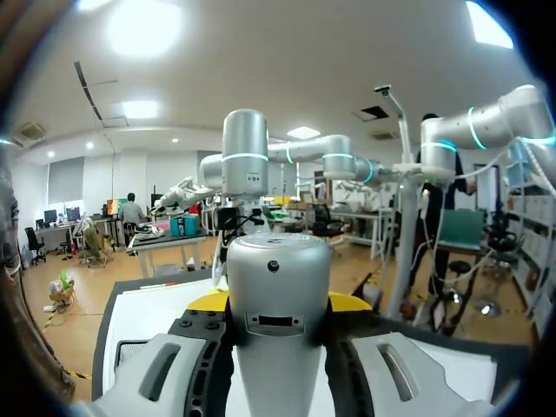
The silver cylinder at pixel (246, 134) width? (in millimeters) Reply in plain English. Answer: To grasp the silver cylinder at pixel (246, 134), the gripper must open about 91 mm.
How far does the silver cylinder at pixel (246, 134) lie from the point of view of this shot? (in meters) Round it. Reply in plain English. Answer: In camera coordinates, the silver cylinder at pixel (246, 134) has a depth of 0.34 m.
